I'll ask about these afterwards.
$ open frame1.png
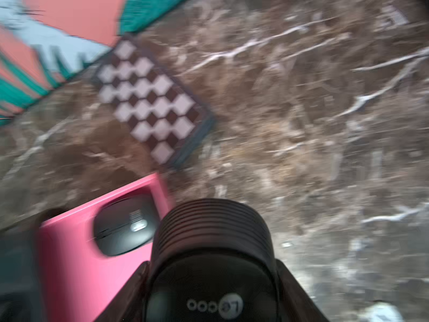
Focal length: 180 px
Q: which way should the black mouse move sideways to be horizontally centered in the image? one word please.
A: Right.
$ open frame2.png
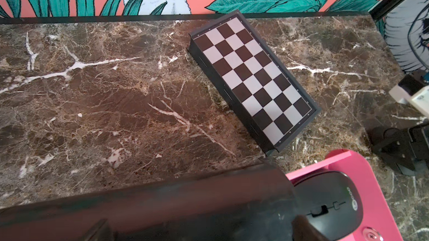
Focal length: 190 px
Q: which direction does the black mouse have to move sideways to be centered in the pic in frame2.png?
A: Left.
